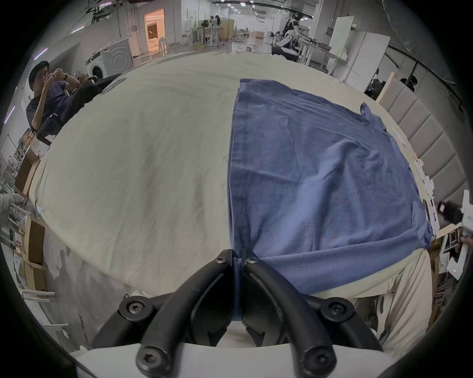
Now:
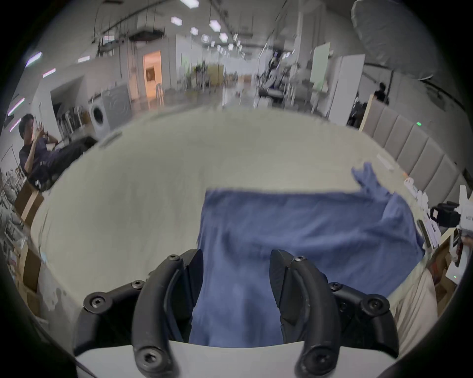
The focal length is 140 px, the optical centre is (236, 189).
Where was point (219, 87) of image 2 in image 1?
[228, 41]
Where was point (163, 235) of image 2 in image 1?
[171, 148]
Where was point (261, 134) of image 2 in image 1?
[278, 75]
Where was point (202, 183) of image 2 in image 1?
[217, 104]
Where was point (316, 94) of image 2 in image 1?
[334, 60]
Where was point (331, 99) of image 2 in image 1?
[349, 68]
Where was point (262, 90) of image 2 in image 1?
[275, 47]
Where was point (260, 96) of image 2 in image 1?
[273, 53]
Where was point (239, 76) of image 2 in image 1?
[250, 32]
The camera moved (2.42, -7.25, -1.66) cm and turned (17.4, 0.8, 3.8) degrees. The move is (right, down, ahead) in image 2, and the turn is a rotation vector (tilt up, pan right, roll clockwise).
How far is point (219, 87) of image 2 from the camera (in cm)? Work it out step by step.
In image 1: (228, 41)
Lens distortion: too large to triangulate
Estimated depth ≈ 522.2 cm
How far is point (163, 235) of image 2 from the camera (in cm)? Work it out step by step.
In image 1: (171, 148)
Lens distortion: too large to triangulate
Estimated depth ≈ 20.8 cm
